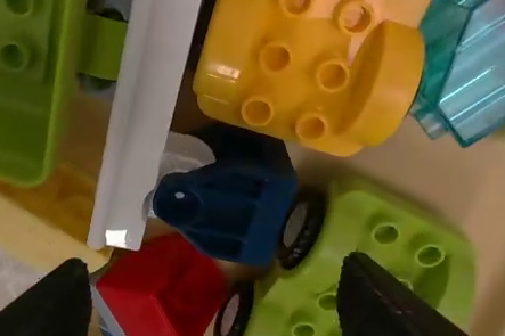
To bring the tool in line with the red block at (165, 295), nudge it left.
Measured along the approach axis, the fingertips are short of the navy block at (233, 199) by 0.04 metres.
The red block at (165, 295) sits 0.16 metres from the camera.
In the camera picture, the vertical way to aim at the red block at (165, 295) is down.
